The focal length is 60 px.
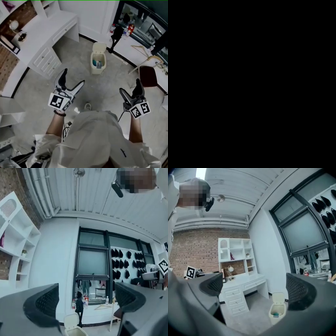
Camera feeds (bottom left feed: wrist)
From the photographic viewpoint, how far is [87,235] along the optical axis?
195.3 cm

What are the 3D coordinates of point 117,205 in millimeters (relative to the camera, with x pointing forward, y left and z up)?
(1267, -946, 1363)

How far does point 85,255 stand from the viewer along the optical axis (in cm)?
157.4

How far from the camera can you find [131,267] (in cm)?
152.5

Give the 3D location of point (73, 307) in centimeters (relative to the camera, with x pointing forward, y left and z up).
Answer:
(86.1, 23.6, -109.8)

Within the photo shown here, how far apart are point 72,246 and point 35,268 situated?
3.179 ft

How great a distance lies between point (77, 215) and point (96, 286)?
2.079m

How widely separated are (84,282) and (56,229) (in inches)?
61.91

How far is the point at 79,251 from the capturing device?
1.585m

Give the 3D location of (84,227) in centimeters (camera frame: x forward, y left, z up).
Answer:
(189.5, -1.3, 84.8)

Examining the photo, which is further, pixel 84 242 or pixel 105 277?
pixel 84 242

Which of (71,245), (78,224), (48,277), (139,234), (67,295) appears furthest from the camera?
(139,234)

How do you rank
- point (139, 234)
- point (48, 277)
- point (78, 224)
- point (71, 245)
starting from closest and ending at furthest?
point (48, 277) → point (71, 245) → point (78, 224) → point (139, 234)

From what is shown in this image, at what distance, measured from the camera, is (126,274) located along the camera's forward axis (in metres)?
1.422

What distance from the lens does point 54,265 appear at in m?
1.092

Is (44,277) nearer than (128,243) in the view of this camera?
Yes

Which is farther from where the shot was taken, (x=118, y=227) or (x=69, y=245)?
(x=118, y=227)

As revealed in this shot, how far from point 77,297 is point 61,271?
100.0 cm

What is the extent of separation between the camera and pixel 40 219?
139.3cm

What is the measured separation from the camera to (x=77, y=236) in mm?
1445

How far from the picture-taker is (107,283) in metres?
1.328

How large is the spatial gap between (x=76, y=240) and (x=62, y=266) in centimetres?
72.1

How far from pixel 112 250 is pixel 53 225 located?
190.3 centimetres
